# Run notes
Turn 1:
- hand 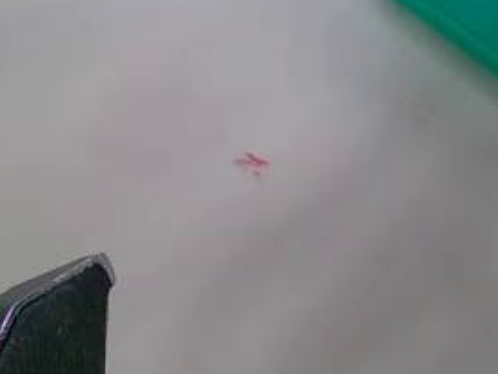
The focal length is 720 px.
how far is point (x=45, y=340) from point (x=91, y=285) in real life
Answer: 1.6 cm
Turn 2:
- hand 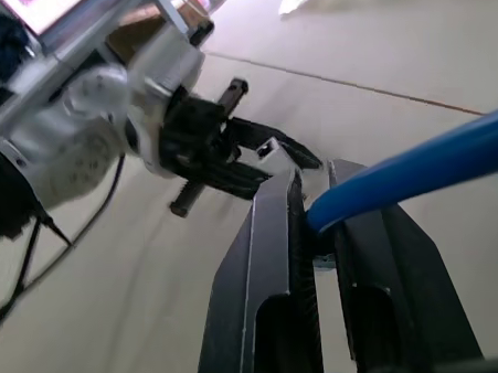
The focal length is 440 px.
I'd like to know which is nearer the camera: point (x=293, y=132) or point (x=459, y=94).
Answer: point (x=459, y=94)
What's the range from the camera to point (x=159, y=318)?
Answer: 32.0 cm
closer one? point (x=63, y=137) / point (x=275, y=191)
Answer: point (x=275, y=191)
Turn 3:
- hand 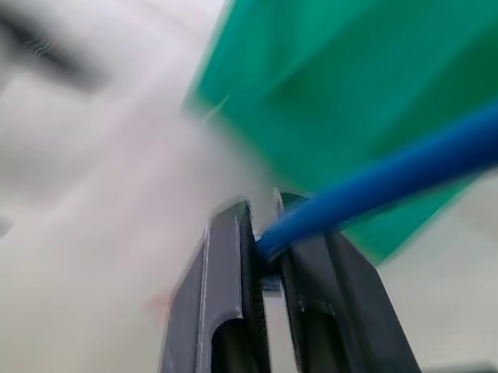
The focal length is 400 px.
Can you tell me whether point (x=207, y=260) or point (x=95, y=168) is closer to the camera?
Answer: point (x=207, y=260)
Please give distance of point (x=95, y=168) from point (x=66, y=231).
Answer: 3.5 cm
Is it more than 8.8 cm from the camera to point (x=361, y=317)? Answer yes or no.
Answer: no
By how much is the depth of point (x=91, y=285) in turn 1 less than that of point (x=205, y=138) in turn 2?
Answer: 20.2 cm
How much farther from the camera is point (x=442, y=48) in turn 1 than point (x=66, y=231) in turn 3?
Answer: 7.2 cm
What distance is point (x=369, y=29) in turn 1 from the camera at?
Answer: 27.7 cm
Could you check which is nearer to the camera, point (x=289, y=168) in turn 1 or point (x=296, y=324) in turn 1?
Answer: point (x=296, y=324) in turn 1
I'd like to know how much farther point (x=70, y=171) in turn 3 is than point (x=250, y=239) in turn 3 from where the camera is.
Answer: 12.5 cm
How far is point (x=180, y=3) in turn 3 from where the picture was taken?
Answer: 24.9 cm
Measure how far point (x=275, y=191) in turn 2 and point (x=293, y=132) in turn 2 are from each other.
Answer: 26.7 cm
